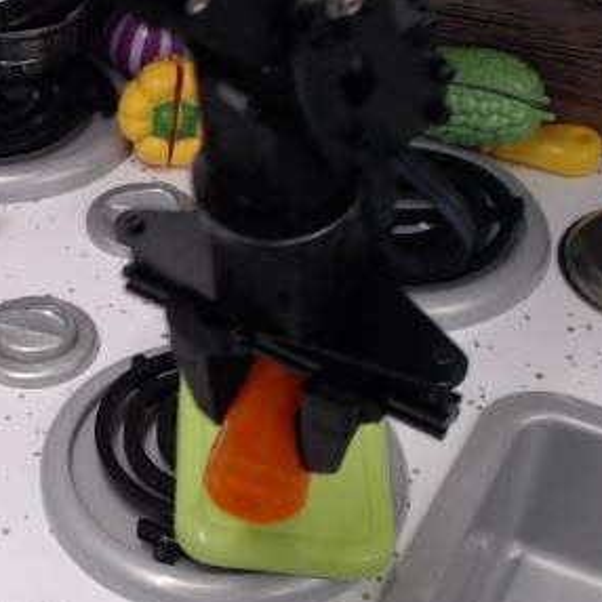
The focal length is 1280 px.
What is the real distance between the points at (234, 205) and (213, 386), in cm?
8.6
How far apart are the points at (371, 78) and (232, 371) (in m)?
0.130
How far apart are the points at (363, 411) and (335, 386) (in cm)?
1.3
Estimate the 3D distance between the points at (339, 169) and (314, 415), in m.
0.091
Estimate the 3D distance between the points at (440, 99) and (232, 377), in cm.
12.1
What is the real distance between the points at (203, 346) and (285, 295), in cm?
4.3
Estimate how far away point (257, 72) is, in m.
0.264
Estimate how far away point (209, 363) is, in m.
0.356
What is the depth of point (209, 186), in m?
0.294
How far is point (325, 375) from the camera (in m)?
0.338
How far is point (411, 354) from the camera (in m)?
0.317
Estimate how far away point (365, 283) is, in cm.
33.0
